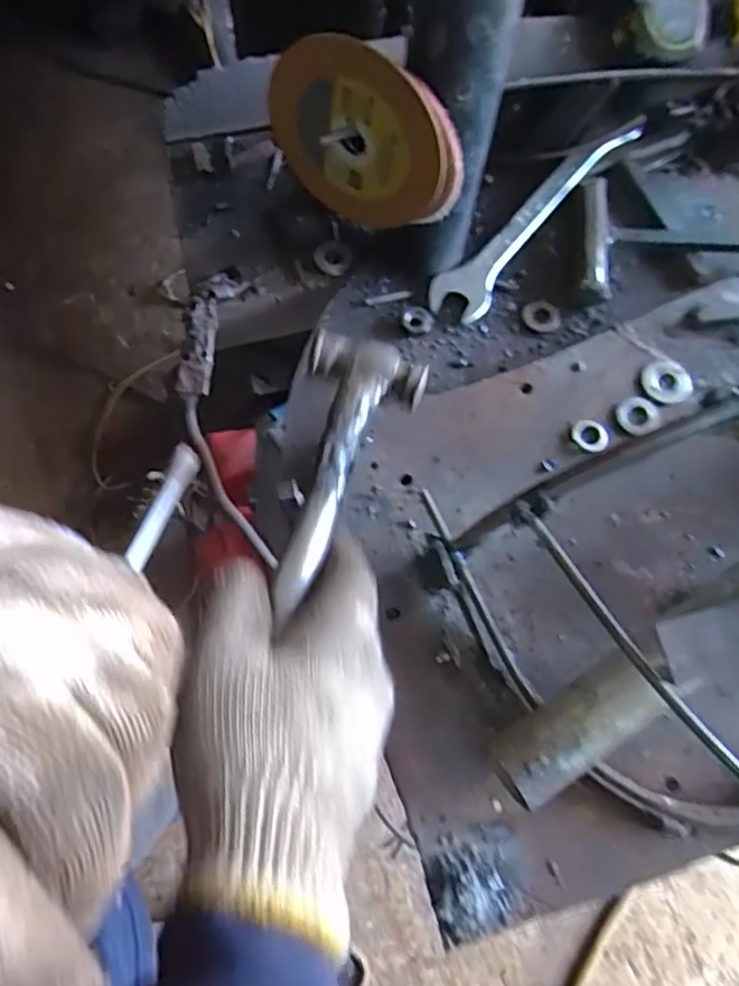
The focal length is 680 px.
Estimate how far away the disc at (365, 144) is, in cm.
36.1
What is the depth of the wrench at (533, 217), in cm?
47.7
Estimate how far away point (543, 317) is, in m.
0.460
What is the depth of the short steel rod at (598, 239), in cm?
46.2
